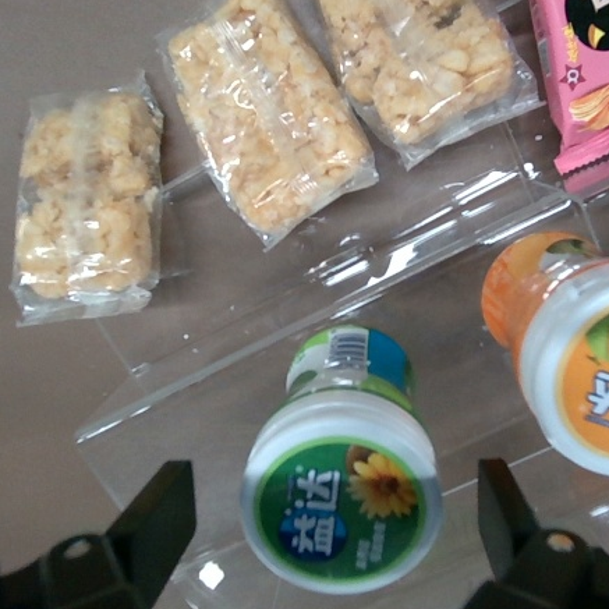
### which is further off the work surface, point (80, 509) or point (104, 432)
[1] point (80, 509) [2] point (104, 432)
[2] point (104, 432)

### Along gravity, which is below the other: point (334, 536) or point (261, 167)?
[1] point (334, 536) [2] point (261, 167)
[2] point (261, 167)

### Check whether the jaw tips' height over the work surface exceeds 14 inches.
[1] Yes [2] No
[2] No

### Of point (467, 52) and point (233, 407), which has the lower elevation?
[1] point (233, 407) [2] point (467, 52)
[2] point (467, 52)

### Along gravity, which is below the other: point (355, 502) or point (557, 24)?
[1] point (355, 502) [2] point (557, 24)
[2] point (557, 24)

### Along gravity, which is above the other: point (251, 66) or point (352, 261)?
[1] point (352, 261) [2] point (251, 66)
[2] point (251, 66)

